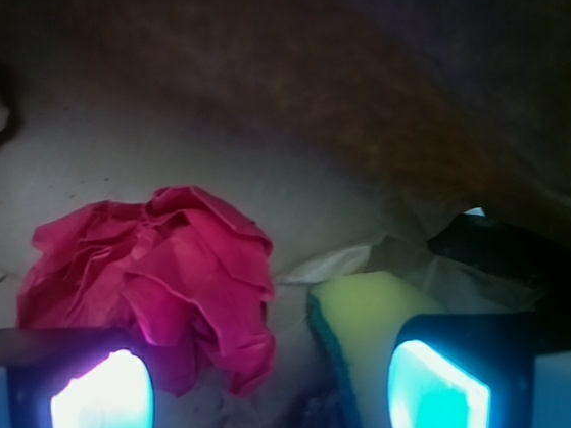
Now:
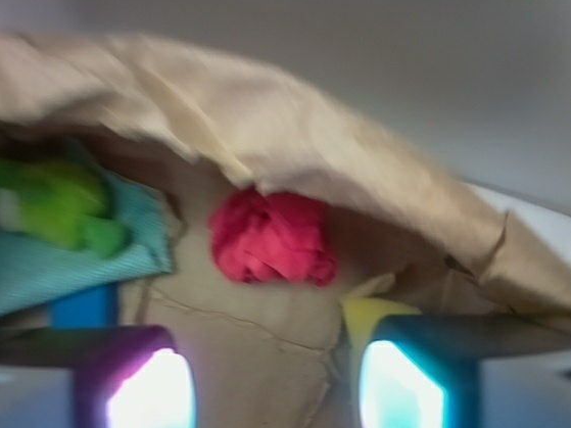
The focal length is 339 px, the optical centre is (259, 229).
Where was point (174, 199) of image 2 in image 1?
[8, 78]
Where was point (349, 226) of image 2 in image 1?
[299, 167]
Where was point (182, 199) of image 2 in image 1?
[23, 80]
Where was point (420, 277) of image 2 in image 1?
[394, 260]
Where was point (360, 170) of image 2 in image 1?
moved
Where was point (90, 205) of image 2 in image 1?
out of view
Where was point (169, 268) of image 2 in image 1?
out of view
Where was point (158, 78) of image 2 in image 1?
out of view
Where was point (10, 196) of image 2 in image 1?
out of view
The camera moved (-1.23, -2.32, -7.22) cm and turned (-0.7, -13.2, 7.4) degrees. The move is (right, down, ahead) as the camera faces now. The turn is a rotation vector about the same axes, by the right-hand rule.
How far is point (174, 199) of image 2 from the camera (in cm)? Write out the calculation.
Same point in image 1: (8, 78)
Lens distortion: too large to triangulate
Depth by eye ~ 18.6 cm
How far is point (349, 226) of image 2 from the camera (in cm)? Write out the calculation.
Same point in image 1: (299, 167)
Lens distortion: small
Corrected for the turn = (299, 167) rotated by (0.7, 13.2, -7.4) degrees = (373, 149)
Parallax in y = 149 - 226 = -77 px
Pixels from centre = 149 - 229 = -80 px
Depth = (focal length * move down - pixels from centre * move ahead) / parallax = (339 * (-2.32) - (-80) * (-7.22)) / (-77) = (-786.48 - 577.6) / (-77) = -1364.08 / (-77) = 17.7 cm
